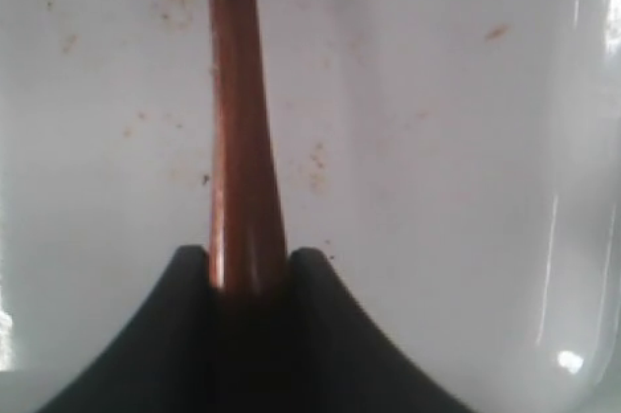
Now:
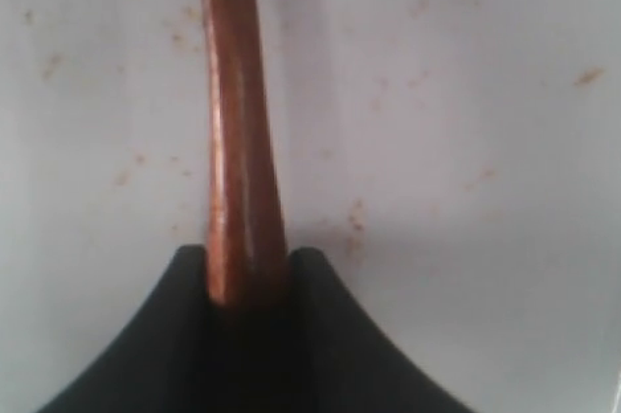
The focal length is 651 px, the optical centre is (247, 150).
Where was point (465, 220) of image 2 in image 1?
[406, 155]
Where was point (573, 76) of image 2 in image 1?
[486, 32]
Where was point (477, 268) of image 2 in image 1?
[419, 194]
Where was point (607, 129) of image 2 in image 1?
[517, 74]
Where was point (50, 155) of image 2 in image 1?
[70, 115]
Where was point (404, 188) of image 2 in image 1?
[355, 131]
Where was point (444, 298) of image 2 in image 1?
[393, 221]
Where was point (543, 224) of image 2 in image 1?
[471, 156]
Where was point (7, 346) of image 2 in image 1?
[41, 273]
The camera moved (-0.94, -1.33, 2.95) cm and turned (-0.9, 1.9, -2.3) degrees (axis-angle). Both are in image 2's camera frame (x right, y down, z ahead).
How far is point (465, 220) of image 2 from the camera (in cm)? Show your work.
Match in image 1: (406, 155)
Lens distortion: small
Corrected for the turn = (406, 155) rotated by (0.9, -1.9, 2.3) degrees = (383, 151)
Disparity in x = 383 - 465 = -82 px
Pixels from centre = 383 - 247 = 136 px
Depth = (focal length · move right - pixels from centre · move ahead) / disparity = (651 · (-0.94) - 136 · 2.95) / (-82) = (-611.94 - 401.2) / (-82) = -1013.14 / (-82) = 12.4 cm
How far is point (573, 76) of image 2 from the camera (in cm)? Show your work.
Match in image 1: (486, 32)
Lens distortion: small
Corrected for the turn = (486, 32) rotated by (0.9, -1.9, 2.3) degrees = (467, 32)
Disparity in x = 467 - 573 = -106 px
Pixels from centre = 467 - 247 = 220 px
Depth = (focal length · move right - pixels from centre · move ahead) / disparity = (651 · (-0.94) - 220 · 2.95) / (-106) = (-611.94 - 649) / (-106) = -1260.94 / (-106) = 11.9 cm
